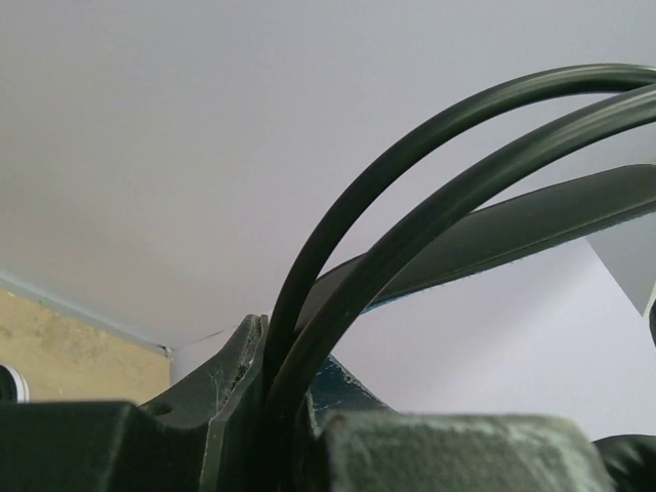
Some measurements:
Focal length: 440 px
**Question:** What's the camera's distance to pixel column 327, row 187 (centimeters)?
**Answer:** approx. 72.9 centimeters

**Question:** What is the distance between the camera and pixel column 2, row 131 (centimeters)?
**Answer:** approx. 50.8 centimeters

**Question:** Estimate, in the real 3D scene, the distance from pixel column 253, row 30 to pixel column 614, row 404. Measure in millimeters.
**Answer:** approx. 731 millimeters

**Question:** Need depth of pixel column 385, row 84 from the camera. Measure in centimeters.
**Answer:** approx. 58.8 centimeters

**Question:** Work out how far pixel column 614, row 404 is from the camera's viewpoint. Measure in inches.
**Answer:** approx. 26.8 inches

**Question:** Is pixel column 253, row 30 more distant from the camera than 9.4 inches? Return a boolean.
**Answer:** true

